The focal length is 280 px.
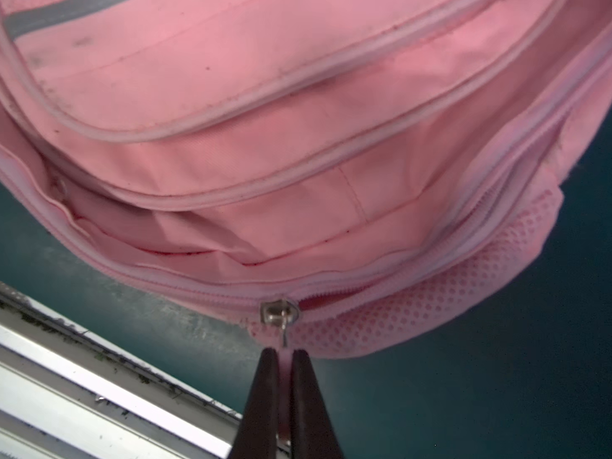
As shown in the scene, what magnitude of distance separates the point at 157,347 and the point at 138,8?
16.3 cm

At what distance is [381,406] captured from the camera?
205mm

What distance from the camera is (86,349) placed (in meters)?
0.156

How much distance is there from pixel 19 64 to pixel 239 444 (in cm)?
14.7

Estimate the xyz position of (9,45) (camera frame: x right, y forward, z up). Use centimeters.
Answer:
(-11.6, 9.3, 6.7)

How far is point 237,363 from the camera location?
0.578ft

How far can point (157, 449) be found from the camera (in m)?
0.167

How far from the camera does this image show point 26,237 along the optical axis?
142 mm

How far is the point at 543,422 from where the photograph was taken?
23.3cm

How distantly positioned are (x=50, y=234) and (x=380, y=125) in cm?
18.4

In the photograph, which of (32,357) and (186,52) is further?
(32,357)

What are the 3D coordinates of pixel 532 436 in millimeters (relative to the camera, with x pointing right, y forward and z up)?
(159, 231, -137)

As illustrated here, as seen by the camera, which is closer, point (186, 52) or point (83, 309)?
point (186, 52)

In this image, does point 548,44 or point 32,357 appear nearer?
point 548,44

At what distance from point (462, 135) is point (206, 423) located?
202 mm

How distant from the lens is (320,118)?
0.386 feet

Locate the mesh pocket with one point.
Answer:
(436, 302)

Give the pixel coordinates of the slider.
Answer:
(278, 313)

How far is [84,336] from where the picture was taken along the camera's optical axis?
0.155m
